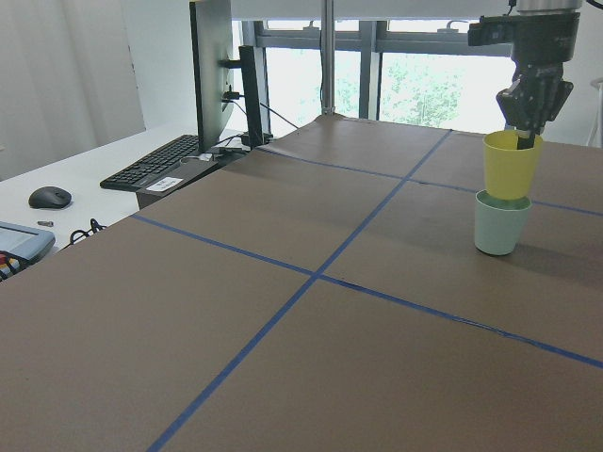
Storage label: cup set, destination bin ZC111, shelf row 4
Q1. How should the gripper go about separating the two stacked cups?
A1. Grip the upper cup gently by its rim and lift it straight up so the lower one stays upright on the table.

Q2. How far is the keyboard at (154, 162) from me, looking through this camera? No need to be exact.
A2. approx. 129 cm

Q3. How far back from the lens is the green cup at (500, 224)? No need to be exact.
A3. approx. 63 cm

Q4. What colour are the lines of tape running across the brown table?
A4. The lines of tape are blue.

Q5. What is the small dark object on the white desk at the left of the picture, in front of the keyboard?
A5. It is a computer mouse.

Q6. Range to the monitor at (211, 67)? No need to be exact.
A6. approx. 101 cm

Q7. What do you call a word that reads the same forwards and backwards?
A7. A palindrome.

Q8. Tell me how far it is between the green cup at (500, 224) and the monitor at (211, 67). No need to be exact.
A8. approx. 72 cm

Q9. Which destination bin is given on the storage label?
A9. The destination bin is ZC111.

